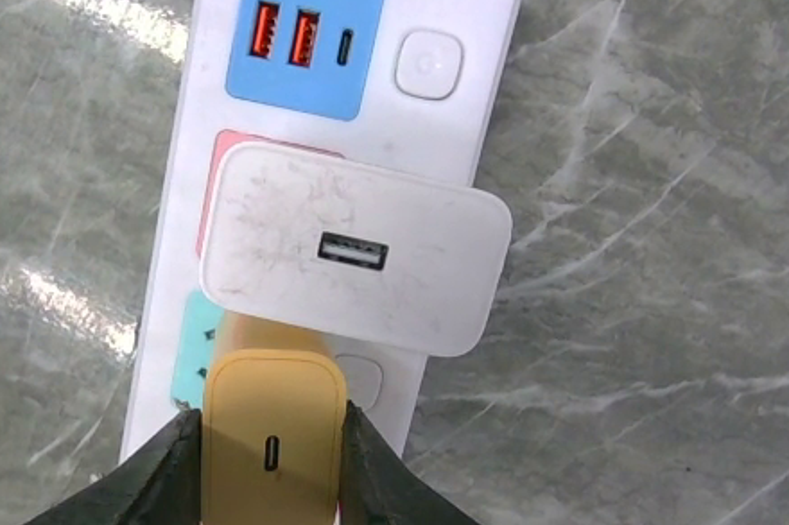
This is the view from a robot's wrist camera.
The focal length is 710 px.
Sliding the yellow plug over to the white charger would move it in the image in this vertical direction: up.
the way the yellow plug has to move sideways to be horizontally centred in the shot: right.
